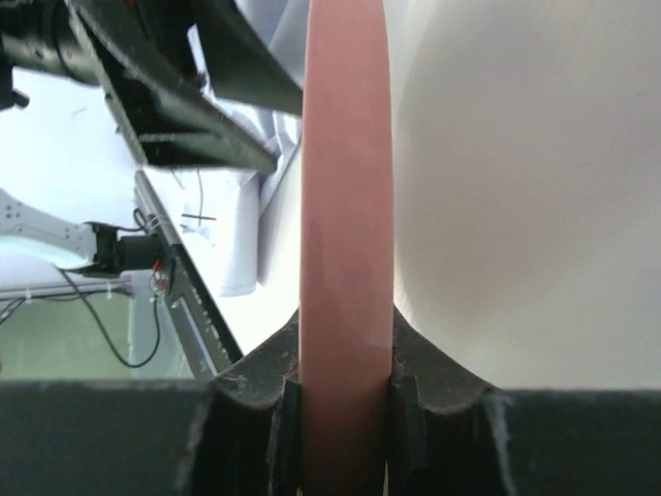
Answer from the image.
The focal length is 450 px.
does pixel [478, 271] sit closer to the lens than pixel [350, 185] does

No

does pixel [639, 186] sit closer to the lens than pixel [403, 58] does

Yes

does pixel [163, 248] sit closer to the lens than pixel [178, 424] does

No

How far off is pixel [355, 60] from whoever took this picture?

7.5 cm

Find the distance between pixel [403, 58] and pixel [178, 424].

26.3 cm

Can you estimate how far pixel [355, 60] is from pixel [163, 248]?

77.0 cm

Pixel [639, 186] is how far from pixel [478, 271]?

7.8 cm

